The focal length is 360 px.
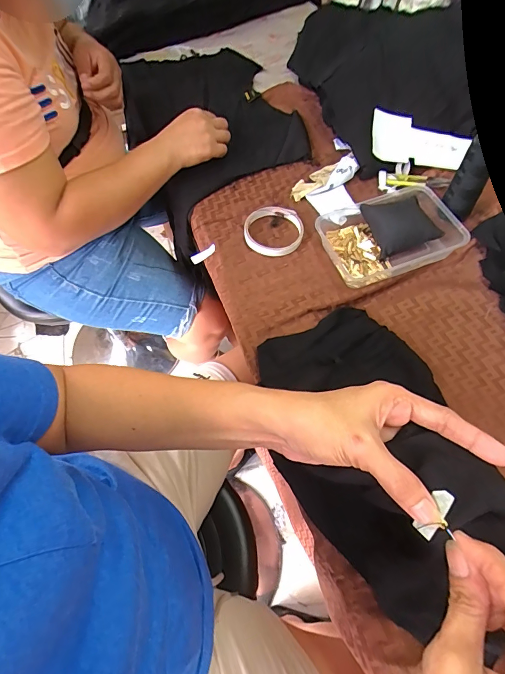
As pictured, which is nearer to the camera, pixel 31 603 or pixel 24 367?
pixel 31 603

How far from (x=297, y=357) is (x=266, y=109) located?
528mm

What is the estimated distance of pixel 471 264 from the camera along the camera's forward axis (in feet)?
1.625

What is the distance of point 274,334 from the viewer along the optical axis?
0.456m

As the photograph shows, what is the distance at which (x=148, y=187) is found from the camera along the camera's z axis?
1.779 feet

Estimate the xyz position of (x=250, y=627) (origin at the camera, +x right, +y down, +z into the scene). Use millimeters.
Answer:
(-2, 350, 434)

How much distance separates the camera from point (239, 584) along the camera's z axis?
49.1 centimetres

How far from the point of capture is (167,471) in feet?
1.569

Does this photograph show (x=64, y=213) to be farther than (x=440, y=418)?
Yes

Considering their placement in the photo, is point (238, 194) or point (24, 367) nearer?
point (24, 367)

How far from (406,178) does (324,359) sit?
33.7 centimetres

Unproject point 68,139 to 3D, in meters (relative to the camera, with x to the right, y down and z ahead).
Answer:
(-0.276, -0.296, 0.543)

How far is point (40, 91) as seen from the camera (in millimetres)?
471

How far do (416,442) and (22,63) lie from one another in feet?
2.010

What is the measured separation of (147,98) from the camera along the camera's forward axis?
32.20 inches

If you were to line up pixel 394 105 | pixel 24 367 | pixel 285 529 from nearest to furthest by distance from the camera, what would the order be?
pixel 24 367 → pixel 394 105 → pixel 285 529

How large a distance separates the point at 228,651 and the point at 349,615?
0.156 metres

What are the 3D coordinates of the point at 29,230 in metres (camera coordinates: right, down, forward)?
(-0.301, -0.144, 0.487)

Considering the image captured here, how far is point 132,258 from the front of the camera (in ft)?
2.255

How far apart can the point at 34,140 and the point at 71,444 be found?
1.194 feet

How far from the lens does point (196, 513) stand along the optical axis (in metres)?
0.500

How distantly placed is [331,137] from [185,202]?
11.22 inches

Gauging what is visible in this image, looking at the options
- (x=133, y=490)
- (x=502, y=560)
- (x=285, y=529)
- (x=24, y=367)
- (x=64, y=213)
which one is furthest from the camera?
(x=285, y=529)
